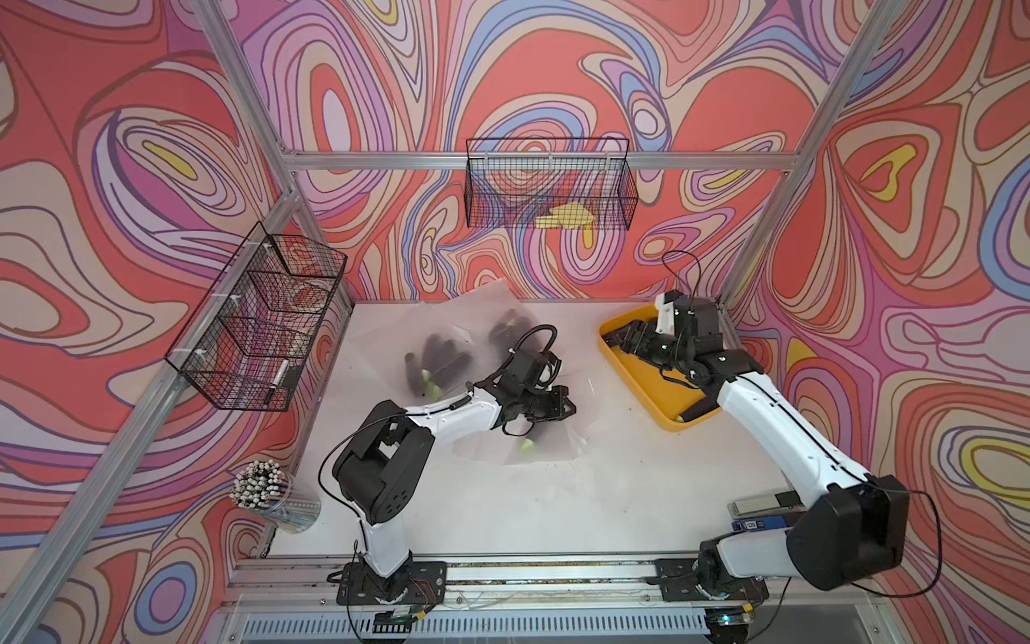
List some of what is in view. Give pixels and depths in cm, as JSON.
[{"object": "dark purple eggplant", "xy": [413, 377], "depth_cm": 101.9}, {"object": "yellow item in basket", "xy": [568, 216], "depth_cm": 92.7}, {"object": "clear cup of sticks", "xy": [265, 488], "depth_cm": 69.3}]
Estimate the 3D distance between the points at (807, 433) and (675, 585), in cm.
44.0
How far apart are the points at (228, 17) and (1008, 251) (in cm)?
129.2
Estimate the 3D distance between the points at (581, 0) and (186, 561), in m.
1.206
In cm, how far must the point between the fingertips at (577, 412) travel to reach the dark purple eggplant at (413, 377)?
43.4
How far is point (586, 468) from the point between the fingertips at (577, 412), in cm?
13.5
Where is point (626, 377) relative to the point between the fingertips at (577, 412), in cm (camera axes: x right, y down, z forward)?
13.5, -6.9, 9.6
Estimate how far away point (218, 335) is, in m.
0.681
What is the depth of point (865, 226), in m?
0.752
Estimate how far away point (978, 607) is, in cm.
57.4
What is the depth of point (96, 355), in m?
0.522
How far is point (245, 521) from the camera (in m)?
0.797
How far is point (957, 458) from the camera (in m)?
0.597
